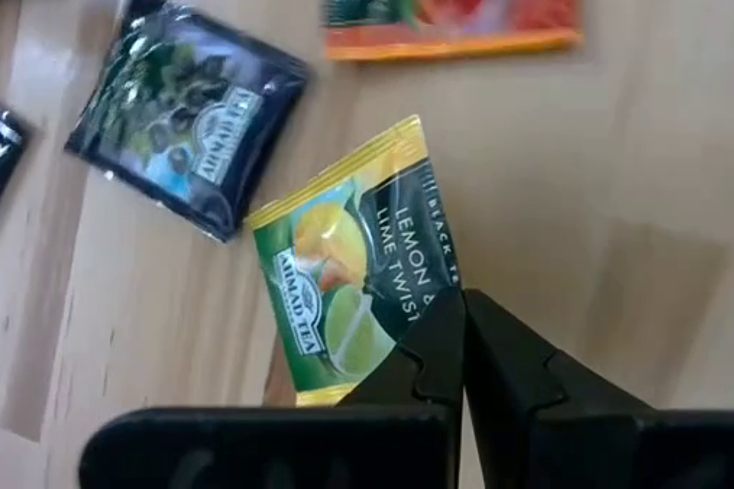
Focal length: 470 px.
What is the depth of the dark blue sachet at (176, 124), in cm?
16.3
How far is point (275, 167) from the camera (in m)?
0.15
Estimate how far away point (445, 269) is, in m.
0.11
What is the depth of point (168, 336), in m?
0.16
